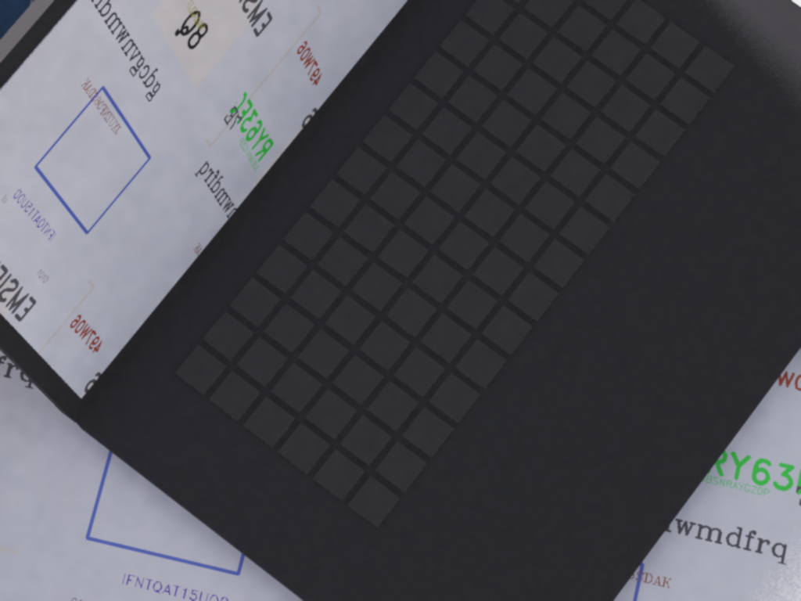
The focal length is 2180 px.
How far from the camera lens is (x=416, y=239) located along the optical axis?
37.90 inches

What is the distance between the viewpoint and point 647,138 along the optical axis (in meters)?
0.973

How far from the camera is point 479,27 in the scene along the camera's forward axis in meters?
0.987

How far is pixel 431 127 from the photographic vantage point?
974 millimetres

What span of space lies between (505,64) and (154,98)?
19.4 cm

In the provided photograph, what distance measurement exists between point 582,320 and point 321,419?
0.400 ft

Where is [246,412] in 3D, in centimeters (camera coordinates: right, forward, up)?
(-6.6, 94.3, -4.9)

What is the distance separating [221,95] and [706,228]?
226 millimetres

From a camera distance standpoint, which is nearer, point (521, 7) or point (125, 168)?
point (125, 168)

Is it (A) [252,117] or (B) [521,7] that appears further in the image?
(B) [521,7]

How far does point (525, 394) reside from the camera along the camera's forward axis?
37.20 inches

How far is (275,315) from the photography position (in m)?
0.954

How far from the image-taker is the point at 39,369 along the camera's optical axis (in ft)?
2.940

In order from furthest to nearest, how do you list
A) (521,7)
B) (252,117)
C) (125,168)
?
(521,7), (252,117), (125,168)

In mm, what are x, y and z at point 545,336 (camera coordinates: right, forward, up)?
(63, 951, -16)

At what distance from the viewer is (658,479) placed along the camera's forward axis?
93.5cm
